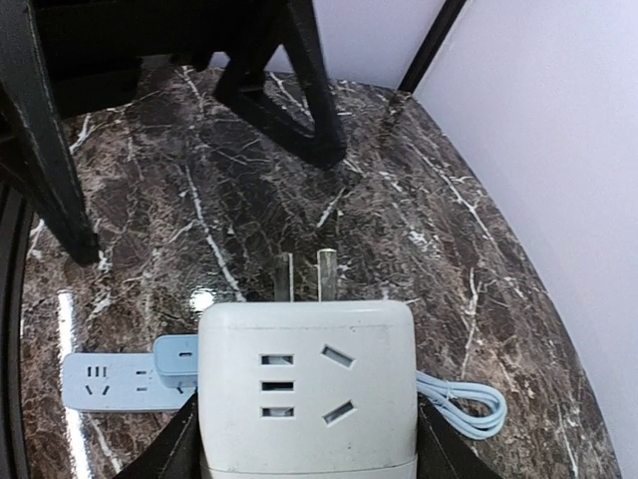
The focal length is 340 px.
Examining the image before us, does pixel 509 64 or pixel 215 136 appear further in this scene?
pixel 509 64

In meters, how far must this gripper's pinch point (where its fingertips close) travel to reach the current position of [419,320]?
0.297

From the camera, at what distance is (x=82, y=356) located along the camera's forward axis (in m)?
0.207

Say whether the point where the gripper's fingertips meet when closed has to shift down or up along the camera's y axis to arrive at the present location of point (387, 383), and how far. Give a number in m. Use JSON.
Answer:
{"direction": "up", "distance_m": 0.018}

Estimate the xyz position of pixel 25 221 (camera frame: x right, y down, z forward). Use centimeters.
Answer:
(-29.7, -2.0, 27.1)

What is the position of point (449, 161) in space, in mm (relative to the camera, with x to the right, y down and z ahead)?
(263, -149, 599)

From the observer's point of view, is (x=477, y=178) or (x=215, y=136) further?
(x=477, y=178)

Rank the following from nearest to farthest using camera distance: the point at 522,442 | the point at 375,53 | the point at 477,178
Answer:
the point at 522,442
the point at 477,178
the point at 375,53

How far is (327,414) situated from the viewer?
7.2 centimetres

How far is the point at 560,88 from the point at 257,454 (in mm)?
655

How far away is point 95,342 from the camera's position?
9.44 inches

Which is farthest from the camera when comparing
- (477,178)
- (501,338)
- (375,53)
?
(375,53)

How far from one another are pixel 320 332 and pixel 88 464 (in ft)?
0.816

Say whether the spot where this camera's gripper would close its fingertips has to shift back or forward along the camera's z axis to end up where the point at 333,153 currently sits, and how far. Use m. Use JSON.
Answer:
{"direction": "forward", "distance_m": 0.028}

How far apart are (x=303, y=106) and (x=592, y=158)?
494mm

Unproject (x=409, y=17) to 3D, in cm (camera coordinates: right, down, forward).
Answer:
(21.7, -48.5, 61.5)

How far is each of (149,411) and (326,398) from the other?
21.2 cm

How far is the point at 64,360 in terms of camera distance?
0.199 meters

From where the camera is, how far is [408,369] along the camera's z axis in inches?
3.01

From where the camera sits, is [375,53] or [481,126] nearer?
[481,126]

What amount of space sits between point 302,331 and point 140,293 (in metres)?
0.254

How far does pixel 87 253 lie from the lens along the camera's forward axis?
0.062 meters

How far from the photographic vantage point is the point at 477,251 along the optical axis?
46.8 cm

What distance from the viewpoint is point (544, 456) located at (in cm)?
29.8

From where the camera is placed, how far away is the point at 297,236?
37.6cm

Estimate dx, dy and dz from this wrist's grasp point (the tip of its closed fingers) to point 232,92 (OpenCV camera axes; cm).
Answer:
(-3.6, -12.0, 5.0)

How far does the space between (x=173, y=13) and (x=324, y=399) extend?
0.139 metres
